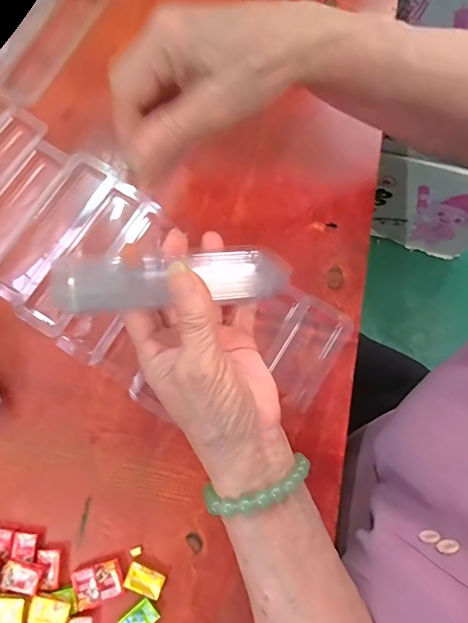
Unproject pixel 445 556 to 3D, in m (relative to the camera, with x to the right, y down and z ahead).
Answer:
(0.128, 0.150, 0.226)

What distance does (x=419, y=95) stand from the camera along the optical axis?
24.9 centimetres

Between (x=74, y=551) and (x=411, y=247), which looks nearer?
(x=74, y=551)

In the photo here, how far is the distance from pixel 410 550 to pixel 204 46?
32.0cm

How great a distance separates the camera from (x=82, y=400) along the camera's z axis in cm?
28.2

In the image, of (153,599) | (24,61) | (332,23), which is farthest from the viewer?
(24,61)

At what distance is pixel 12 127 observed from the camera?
1.107 ft

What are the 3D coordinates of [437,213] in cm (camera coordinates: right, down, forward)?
(46.6, -21.9, 91.9)

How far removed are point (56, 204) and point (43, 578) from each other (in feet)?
0.950

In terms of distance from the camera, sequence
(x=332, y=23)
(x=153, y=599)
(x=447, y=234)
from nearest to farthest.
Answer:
(x=332, y=23), (x=153, y=599), (x=447, y=234)

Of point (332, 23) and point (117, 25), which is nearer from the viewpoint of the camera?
point (332, 23)

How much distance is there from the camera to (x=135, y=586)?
0.244m

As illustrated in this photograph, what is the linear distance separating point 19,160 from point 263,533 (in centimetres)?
35.0

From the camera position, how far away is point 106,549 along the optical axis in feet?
0.835

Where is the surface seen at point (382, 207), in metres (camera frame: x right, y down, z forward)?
(0.356, -0.245, 0.958)

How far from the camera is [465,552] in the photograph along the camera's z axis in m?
0.224

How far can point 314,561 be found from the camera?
8.28 inches

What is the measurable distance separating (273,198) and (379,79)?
0.384 ft

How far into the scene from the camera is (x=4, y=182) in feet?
1.076

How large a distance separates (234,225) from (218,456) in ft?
0.654

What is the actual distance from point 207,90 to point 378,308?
928 millimetres

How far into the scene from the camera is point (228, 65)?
21.6 centimetres

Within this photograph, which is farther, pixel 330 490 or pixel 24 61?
pixel 24 61
